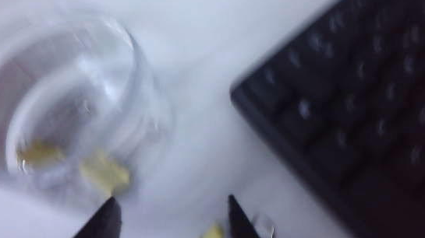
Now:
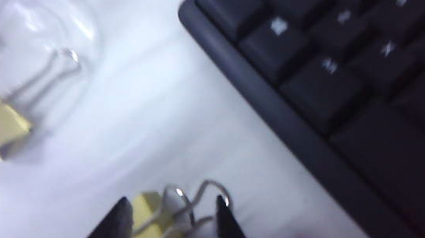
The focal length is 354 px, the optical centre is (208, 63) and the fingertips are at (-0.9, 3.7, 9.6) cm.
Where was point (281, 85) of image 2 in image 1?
[306, 152]
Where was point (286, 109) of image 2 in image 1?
[310, 168]
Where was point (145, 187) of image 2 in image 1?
[215, 219]
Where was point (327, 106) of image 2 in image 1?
[338, 167]
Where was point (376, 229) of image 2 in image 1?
out of view
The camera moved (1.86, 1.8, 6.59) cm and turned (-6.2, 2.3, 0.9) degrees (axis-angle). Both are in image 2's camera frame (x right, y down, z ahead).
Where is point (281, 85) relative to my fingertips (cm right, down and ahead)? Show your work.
Match in image 1: (306, 152)
Lens distortion: small
With the camera's turn undone = (306, 152) rotated by (6.2, -2.3, -0.9) degrees = (290, 110)
Disparity in y = 110 - 85 = 25 px
Pixels from centre = 110 - 63 = 47 px
Depth = (focal length * move down - pixels from centre * move ahead) / disparity = (354 * 1.8 - 47 * 6.59) / 25 = (637.2 - 309.73) / 25 = 327.47 / 25 = 13.1 cm
Right of the camera = (x - centre x) * depth / focal length = (281 - 208) * 13.1 / 354 = 2.7 cm
Down from the camera = (y - centre y) * depth / focal length = (85 - 63) * 13.1 / 354 = 0.8 cm
From the fingertips = (right, down, depth) - fingertips = (2.7, 0.8, 13.1) - (-0.9, 3.7, 9.6) = (3.6, -2.9, 3.5) cm
Would the fingertips close on that exact spot? no
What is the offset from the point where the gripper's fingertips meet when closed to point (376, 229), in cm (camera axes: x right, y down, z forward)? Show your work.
Match in image 1: out of view, so can't triangulate
Depth: about 10.9 cm
Right of the camera = (x - centre x) * depth / focal length = (376 - 208) * 10.9 / 354 = 5.2 cm
Down from the camera = (y - centre y) * depth / focal length = (229 - 63) * 10.9 / 354 = 5.1 cm
From the fingertips = (right, down, depth) - fingertips = (5.2, 5.1, 10.9) - (-0.9, 3.7, 9.6) = (6.1, 1.4, 1.3) cm
Would the fingertips close on that exact spot? no
